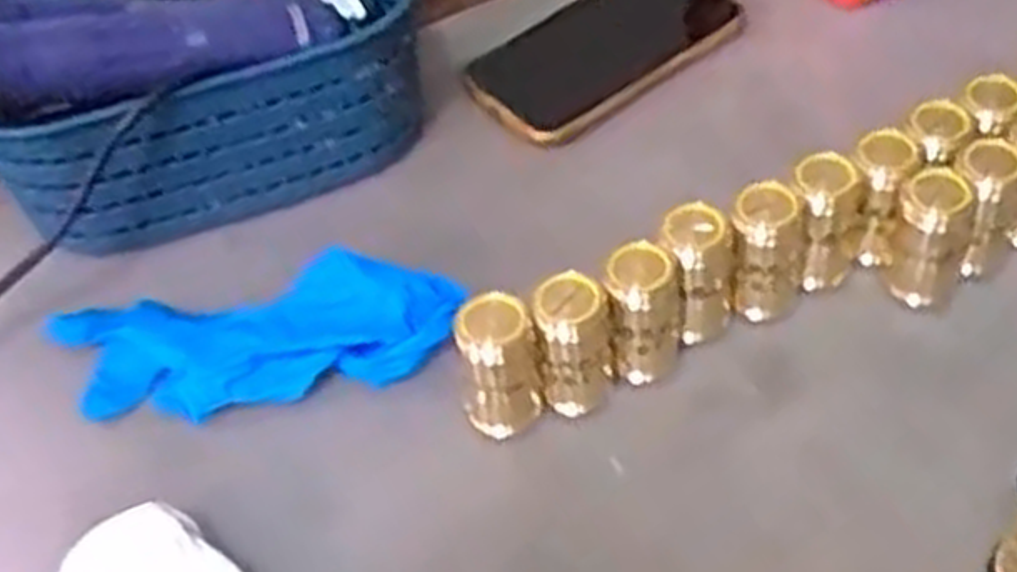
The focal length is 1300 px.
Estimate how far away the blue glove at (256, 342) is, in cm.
58.9
